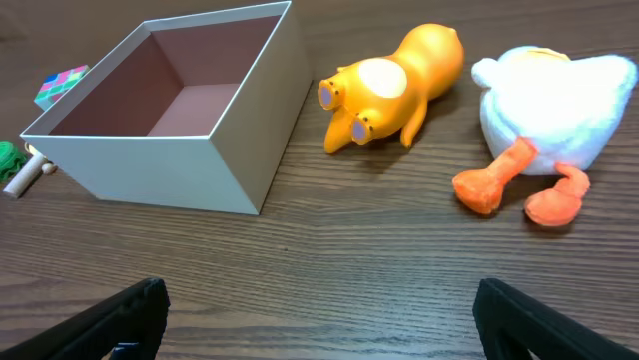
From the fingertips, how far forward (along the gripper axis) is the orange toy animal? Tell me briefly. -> The approach depth from the fingertips to the orange toy animal is about 181 millimeters.
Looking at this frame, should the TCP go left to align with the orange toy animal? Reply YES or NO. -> NO.
